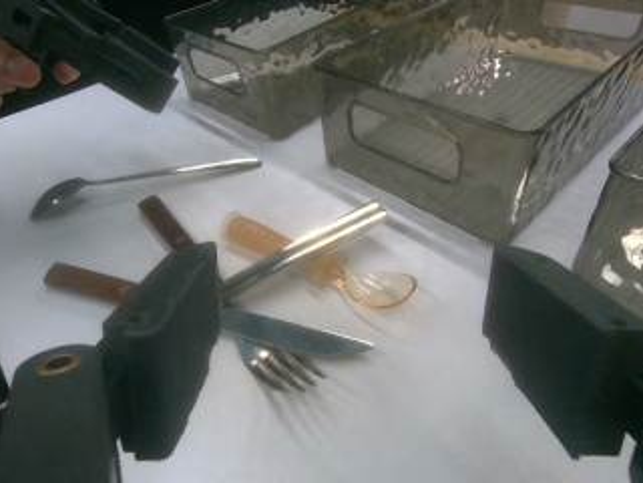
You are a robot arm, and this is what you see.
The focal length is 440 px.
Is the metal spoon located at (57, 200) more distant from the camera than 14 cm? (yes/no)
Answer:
yes
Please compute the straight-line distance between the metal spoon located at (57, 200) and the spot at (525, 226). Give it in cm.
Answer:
33.0 cm
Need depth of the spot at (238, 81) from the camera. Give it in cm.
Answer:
36.7 cm
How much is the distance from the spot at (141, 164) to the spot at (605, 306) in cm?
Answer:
36.0 cm
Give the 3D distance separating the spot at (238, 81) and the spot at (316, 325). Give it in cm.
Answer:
23.5 cm
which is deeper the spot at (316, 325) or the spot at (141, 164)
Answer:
the spot at (141, 164)
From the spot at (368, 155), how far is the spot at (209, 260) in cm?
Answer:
22.2 cm
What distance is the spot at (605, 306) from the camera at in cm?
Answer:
7.4 cm
